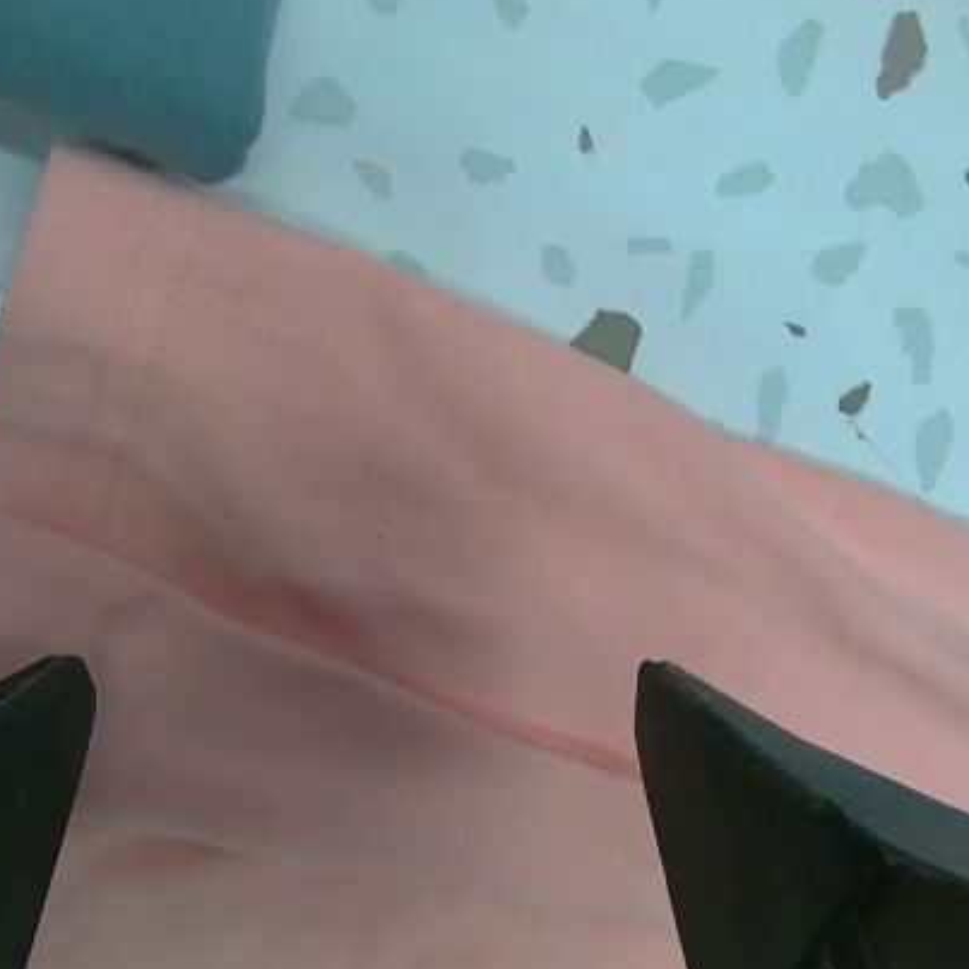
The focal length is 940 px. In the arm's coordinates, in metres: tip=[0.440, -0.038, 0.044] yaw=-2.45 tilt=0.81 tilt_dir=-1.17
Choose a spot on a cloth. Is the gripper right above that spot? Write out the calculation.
Cloth: at (361, 542)
Where the gripper would land: (323, 647)
Gap right in the picture ≈ 0.007 m
Gap up in the picture ≈ 0.019 m
Picture right, in the arm's axes = (cos(yaw), sin(yaw)) = (cos(-2.45), sin(-2.45)) = (-0.770, -0.638)
Picture up, in the arm's axes = (-sin(yaw), cos(yaw)) = (0.638, -0.770)
Move = gap right * picture right + gap up * picture up = 0.007 * (-0.770, -0.638) + 0.019 * (0.638, -0.770) = (0.007, -0.019) m
Goal = tip + move = (0.440, -0.038) + (0.007, -0.019) = (0.447, -0.057) m
Distance to move = sqrt(0.007^2 + (-0.019)^2) = 0.02025 m
Lined up (within 0.02 m)? 0.02025 >= 0.02, so no
